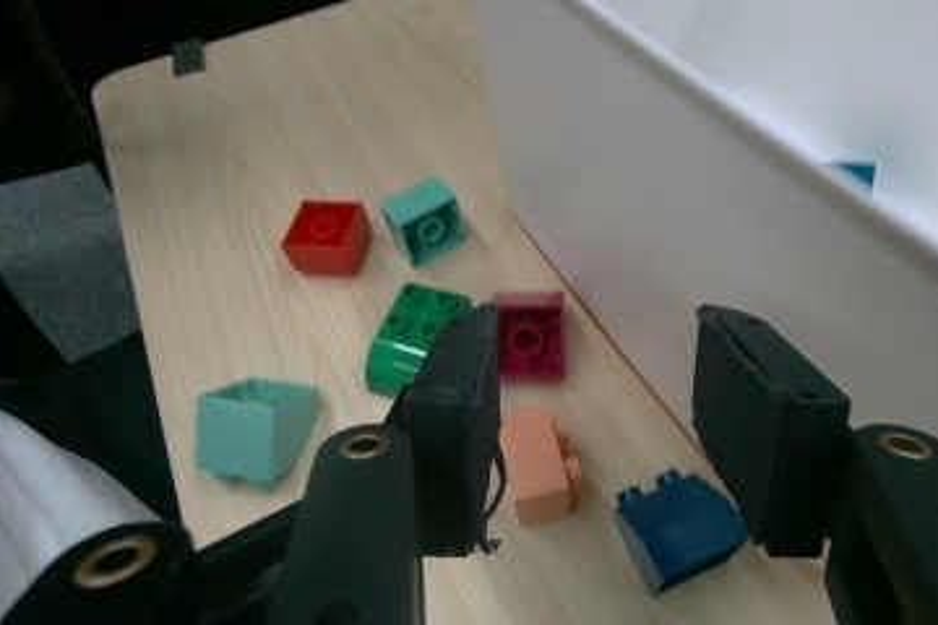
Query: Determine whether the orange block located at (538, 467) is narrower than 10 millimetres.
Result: No.
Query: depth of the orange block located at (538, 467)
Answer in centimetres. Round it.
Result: 19 centimetres.
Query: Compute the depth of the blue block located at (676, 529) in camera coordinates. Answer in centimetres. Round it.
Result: 18 centimetres.
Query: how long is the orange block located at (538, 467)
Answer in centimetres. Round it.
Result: 4 centimetres.
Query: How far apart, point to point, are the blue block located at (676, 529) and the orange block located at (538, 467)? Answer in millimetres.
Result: 48 millimetres.
